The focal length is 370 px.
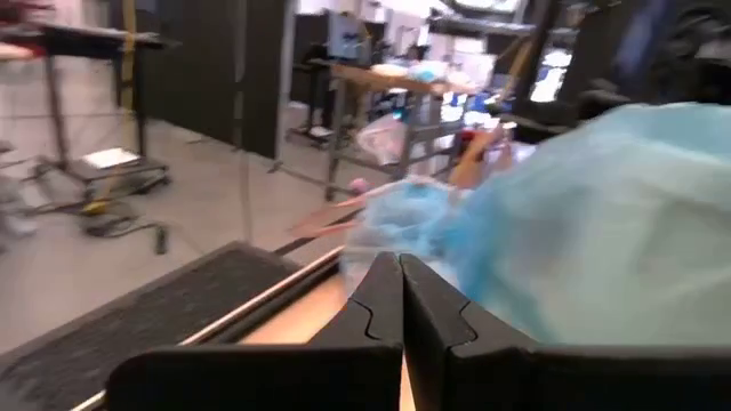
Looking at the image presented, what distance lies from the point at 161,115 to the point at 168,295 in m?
3.773

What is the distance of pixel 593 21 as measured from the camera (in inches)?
33.34

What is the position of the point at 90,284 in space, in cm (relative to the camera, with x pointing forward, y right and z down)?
(157.4, -119.5, 32.3)

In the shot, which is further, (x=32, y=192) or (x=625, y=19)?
(x=32, y=192)

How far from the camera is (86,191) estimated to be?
2270 mm

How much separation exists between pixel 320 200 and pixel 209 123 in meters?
1.561

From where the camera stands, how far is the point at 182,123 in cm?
377.7

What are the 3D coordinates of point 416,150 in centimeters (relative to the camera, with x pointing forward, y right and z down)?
(283.7, 36.3, -45.6)

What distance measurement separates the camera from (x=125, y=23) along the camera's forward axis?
2.183 metres

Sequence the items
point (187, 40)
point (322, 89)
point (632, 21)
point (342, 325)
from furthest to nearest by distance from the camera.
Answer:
1. point (322, 89)
2. point (187, 40)
3. point (632, 21)
4. point (342, 325)

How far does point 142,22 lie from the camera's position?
2224 millimetres

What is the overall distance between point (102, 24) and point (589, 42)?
8.673 ft

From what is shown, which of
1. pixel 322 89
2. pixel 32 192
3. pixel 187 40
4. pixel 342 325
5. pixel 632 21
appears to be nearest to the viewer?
pixel 342 325

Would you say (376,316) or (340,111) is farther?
(340,111)

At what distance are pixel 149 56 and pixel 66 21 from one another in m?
0.444

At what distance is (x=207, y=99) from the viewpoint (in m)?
3.549

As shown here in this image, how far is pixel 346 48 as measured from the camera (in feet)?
13.726

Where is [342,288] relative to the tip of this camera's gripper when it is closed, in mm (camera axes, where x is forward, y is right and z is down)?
(407, -47, 91)

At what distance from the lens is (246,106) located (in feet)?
11.199

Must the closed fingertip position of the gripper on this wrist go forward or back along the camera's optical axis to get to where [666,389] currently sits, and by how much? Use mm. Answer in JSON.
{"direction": "back", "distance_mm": 73}

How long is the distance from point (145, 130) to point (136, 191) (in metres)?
0.587

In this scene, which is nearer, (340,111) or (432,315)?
(432,315)

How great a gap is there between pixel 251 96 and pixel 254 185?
35.55 inches

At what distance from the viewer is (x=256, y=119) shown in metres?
3.417

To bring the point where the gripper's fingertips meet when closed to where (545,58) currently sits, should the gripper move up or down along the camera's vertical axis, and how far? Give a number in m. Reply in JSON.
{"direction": "up", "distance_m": 0.409}

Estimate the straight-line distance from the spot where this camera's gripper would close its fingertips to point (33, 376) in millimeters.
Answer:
681

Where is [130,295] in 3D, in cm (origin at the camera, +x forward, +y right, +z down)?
(71.8, -46.6, 16.7)
